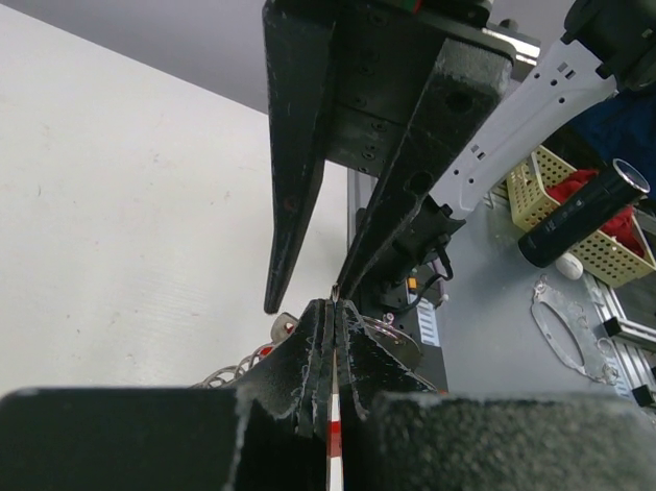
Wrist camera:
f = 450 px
The yellow basket at pixel (608, 260) lands on which side, left or right, if the image is flipped side-to-side? Format: JSON
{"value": "left"}
Rotating the image by a half turn, which half holds the black torch, left or right? Format: JSON
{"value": "left"}
